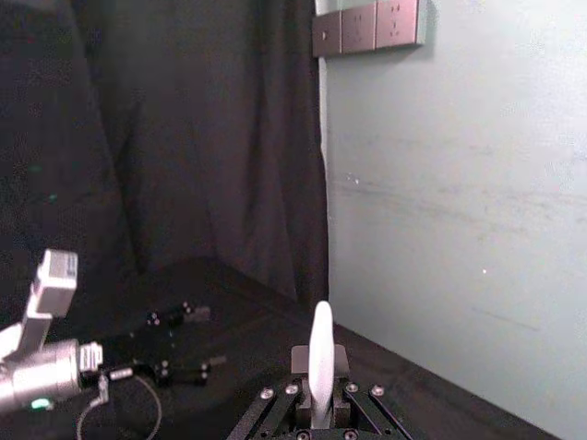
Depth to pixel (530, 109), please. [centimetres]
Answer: 60.9 cm
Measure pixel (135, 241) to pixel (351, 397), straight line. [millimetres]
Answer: 789 mm
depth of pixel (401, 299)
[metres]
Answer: 0.894 m
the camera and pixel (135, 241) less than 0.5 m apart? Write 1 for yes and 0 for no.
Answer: 0
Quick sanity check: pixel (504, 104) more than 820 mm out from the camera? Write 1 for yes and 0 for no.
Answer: 0
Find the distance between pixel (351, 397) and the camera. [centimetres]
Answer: 12.9 cm
